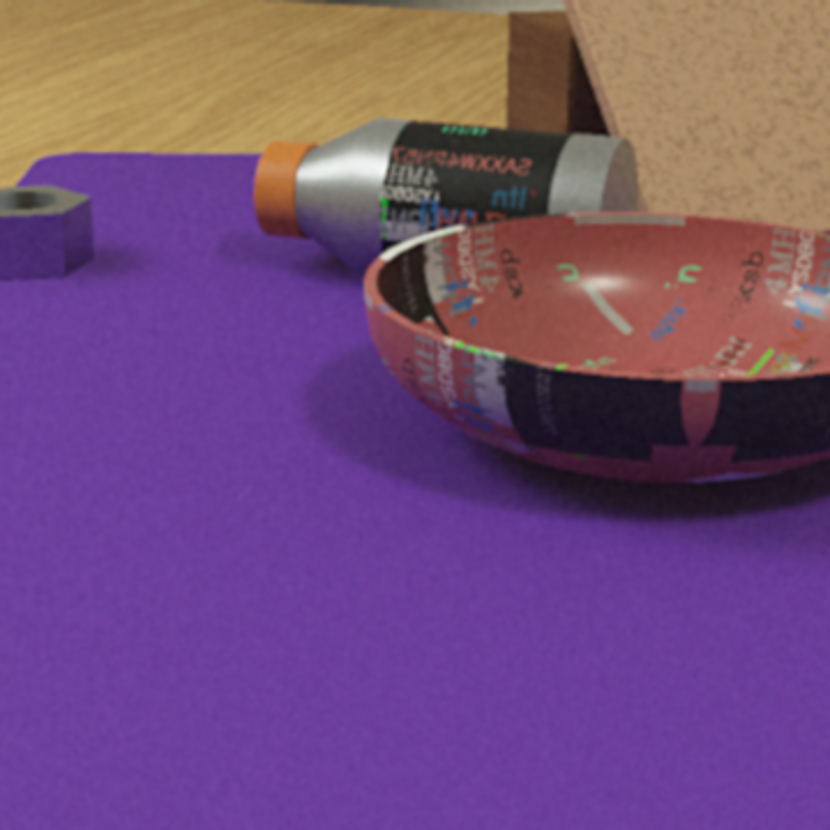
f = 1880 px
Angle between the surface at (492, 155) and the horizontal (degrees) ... 35
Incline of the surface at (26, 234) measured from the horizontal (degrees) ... 90
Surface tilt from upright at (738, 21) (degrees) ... 52
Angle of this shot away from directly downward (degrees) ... 70
